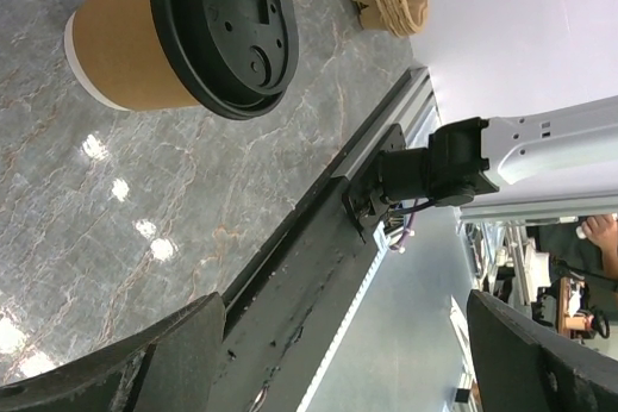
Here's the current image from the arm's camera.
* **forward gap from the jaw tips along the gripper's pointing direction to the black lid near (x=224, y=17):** 13cm
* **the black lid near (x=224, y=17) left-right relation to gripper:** left
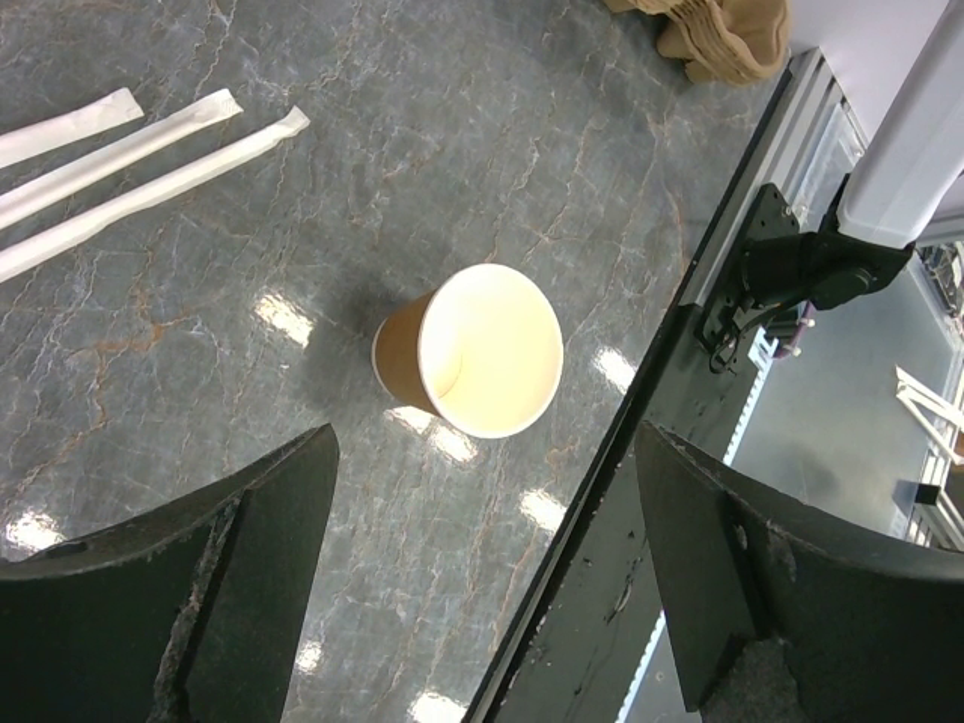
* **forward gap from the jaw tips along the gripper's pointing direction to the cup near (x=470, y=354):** 17cm
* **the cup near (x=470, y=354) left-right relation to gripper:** left
